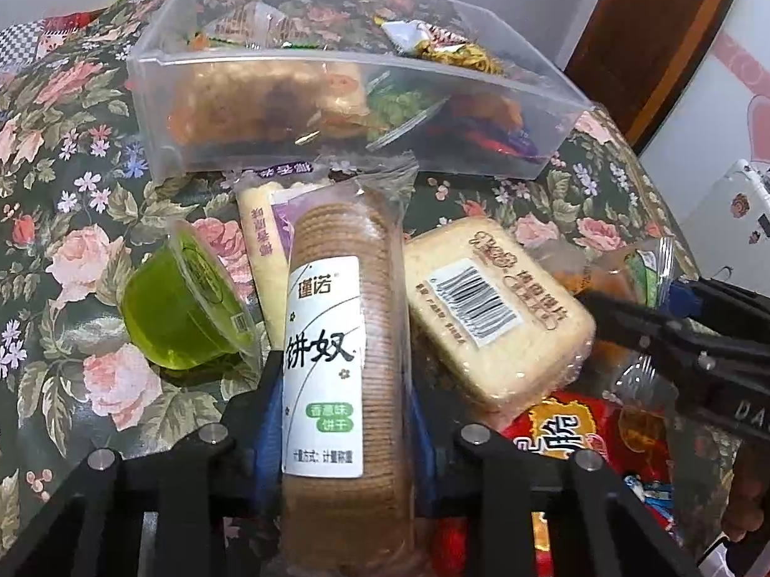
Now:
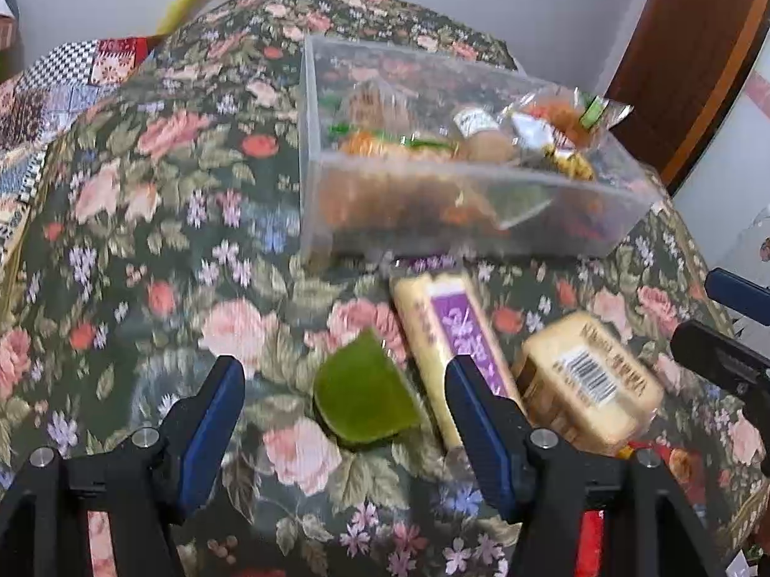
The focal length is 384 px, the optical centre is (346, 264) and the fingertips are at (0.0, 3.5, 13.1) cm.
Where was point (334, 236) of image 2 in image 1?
[183, 151]
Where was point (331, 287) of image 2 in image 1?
[181, 208]
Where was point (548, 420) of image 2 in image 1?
[422, 364]
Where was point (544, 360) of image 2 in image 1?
[409, 281]
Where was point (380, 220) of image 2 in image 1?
[237, 131]
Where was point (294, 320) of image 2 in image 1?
[137, 242]
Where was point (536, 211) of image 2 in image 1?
[427, 116]
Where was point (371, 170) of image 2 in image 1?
[202, 67]
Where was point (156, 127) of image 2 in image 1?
[55, 80]
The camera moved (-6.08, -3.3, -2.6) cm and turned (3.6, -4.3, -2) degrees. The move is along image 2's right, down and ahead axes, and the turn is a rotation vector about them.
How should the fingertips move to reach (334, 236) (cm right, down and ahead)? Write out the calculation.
Match in image 1: (183, 151)
Lens distortion: too large to triangulate
Depth by eye: about 20.8 cm
Right of the camera = (x - centre x) * depth / focal length = (334 - 346) * 20.8 / 384 = -0.7 cm
Down from the camera = (y - centre y) * depth / focal length = (236 - 264) * 20.8 / 384 = -1.5 cm
From the fingertips = (right, down, depth) - fingertips = (-0.7, -1.5, 20.8) - (0.0, 3.5, 13.1) = (-0.7, -5.0, 7.7) cm
Between the fingers? no
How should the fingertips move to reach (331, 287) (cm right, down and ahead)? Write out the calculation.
Match in image 1: (181, 208)
Lens distortion: too large to triangulate
Depth by eye: about 21.4 cm
Right of the camera = (x - centre x) * depth / focal length = (331 - 346) * 21.4 / 384 = -0.8 cm
Down from the camera = (y - centre y) * depth / focal length = (287 - 264) * 21.4 / 384 = 1.3 cm
From the fingertips = (right, down, depth) - fingertips = (-0.8, 1.3, 21.4) - (0.0, 3.5, 13.1) = (-0.8, -2.2, 8.3) cm
Between the fingers? no
